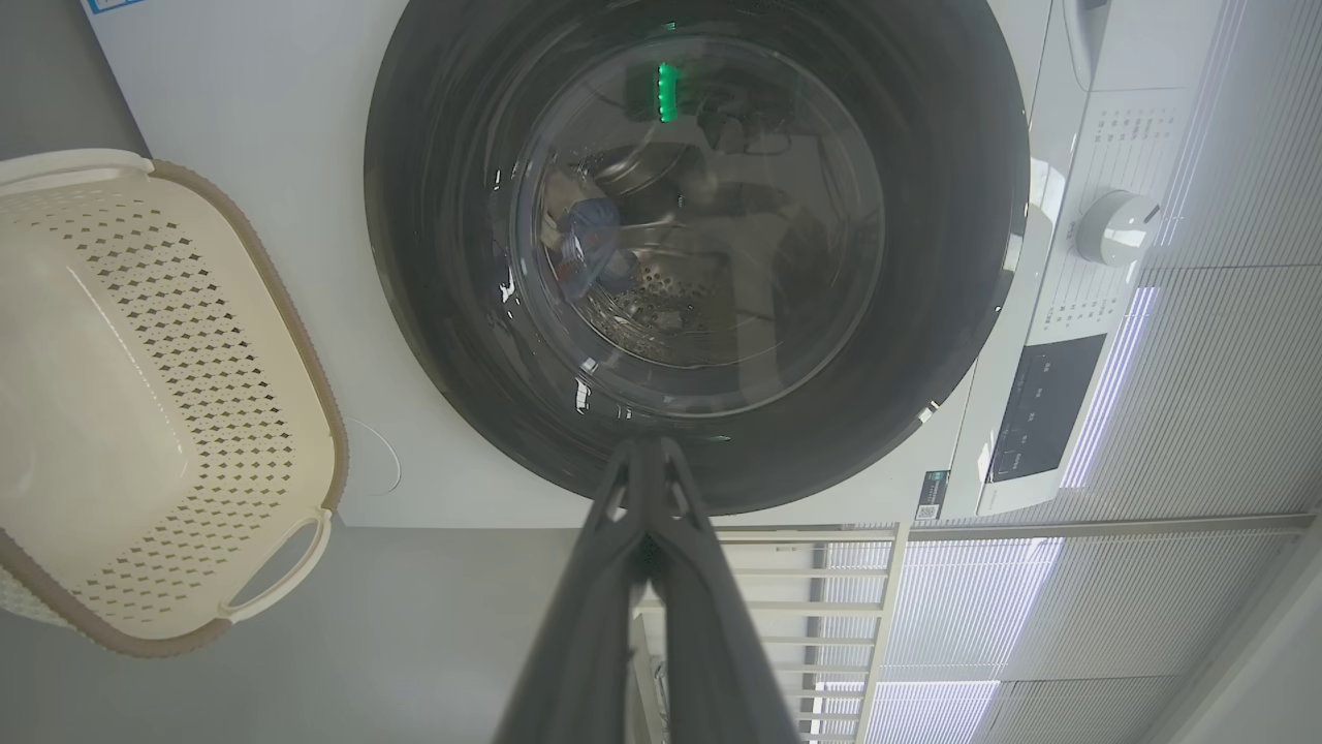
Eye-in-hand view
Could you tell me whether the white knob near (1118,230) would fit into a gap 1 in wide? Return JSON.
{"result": false}
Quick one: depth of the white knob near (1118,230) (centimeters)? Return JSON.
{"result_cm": 35.5}
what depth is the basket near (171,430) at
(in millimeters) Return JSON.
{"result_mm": 411}
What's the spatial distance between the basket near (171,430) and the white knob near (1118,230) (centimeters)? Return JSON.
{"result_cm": 77.5}
